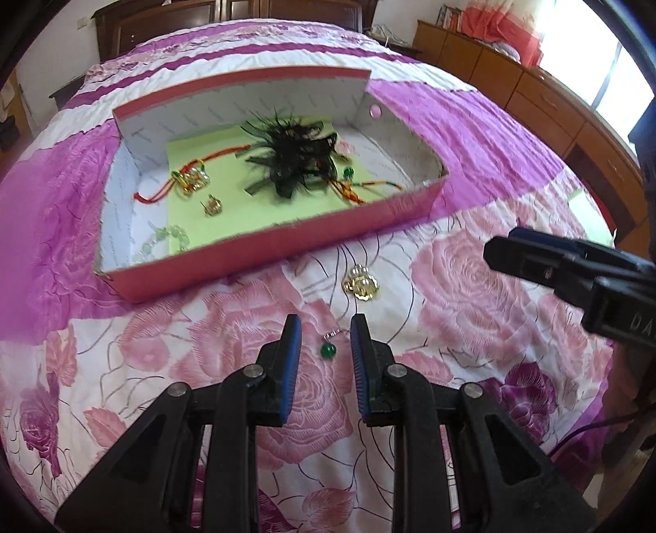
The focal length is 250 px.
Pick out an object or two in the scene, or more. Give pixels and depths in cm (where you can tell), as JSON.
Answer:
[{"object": "black feather hair clip", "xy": [295, 152], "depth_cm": 19.2}, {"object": "clear bead bracelet", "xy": [164, 240]}, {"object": "small gold earring", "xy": [212, 205], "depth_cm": 18.9}, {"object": "low wooden dresser", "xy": [554, 103]}, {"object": "green bead earring", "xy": [328, 349], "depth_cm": 14.7}, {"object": "gold ornament", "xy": [361, 283], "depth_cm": 17.2}]

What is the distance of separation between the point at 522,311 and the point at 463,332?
0.252ft

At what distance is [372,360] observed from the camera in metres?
0.085

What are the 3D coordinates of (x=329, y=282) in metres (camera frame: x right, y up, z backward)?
(0.004, -0.014, -0.170)

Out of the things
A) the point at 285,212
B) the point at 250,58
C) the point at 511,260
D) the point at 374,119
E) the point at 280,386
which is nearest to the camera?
the point at 280,386

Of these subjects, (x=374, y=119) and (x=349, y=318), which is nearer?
(x=349, y=318)

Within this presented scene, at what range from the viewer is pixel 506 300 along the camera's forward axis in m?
0.172

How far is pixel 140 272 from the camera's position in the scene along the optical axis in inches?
4.60

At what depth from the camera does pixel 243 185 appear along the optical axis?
0.689ft

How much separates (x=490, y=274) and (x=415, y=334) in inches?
3.91

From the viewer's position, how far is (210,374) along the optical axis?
125 mm

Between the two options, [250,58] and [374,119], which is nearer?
[374,119]

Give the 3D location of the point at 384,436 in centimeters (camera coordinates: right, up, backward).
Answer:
(3.5, -10.1, -11.7)

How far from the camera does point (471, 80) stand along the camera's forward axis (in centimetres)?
120.2

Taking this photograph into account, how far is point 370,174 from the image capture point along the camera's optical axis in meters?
0.239

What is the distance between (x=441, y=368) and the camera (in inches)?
5.57

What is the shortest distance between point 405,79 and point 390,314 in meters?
0.647

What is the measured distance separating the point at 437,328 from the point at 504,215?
192 millimetres
